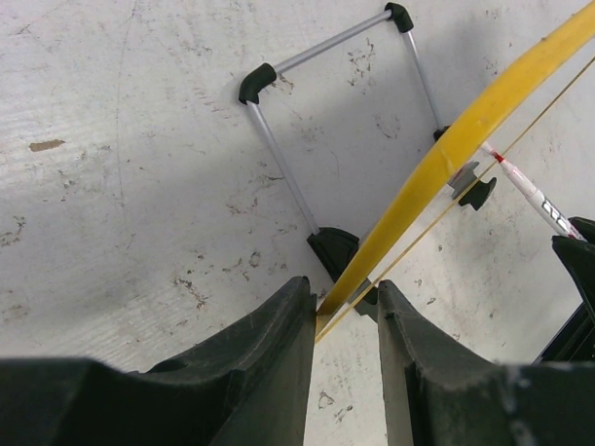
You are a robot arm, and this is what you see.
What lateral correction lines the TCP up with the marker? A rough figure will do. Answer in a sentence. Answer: For the fingers to line up with the marker, the hand should shift 0.13 m to the right.
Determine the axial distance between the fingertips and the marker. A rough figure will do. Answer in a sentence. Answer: Depth-wise, along the approach, the marker lies in front of the fingers by 0.10 m.
